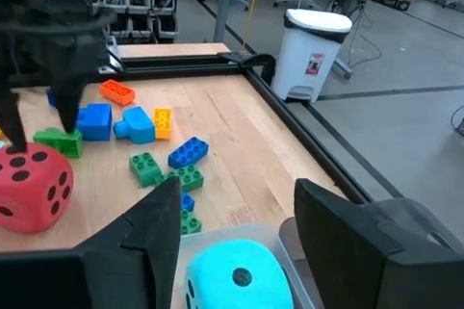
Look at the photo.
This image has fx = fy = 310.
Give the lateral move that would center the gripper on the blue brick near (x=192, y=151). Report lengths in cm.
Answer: Left 4.1 centimeters.
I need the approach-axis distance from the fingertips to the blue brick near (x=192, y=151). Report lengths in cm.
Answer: 34.8 centimeters.
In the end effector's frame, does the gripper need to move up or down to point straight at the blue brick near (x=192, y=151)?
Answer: Down.
